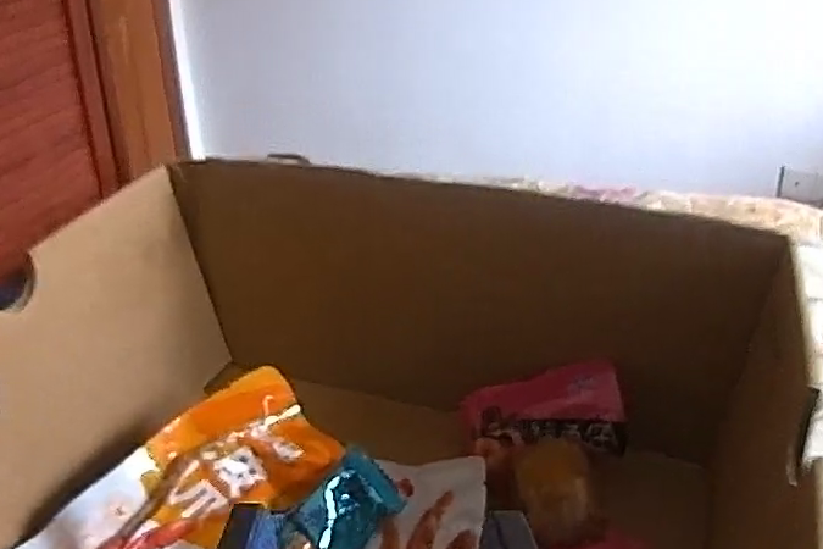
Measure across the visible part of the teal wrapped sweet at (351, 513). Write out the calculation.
Real size ~ 3.0 cm
Opposite edges: (321, 484), (375, 536)
Size in pixels = sqrt((375 - 321)**2 + (536 - 484)**2) = 75 px
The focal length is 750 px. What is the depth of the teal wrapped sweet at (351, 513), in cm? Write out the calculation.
Depth = focal length * real size / size in pixels = 750 * 3.0 / 75 = 30.0 cm
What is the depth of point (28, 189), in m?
1.072
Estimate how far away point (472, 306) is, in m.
0.342
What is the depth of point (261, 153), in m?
2.285
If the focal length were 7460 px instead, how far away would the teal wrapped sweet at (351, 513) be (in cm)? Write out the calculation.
Depth = focal length * real size / size in pixels = 7460 * 3.0 / 75 = 298.4 cm
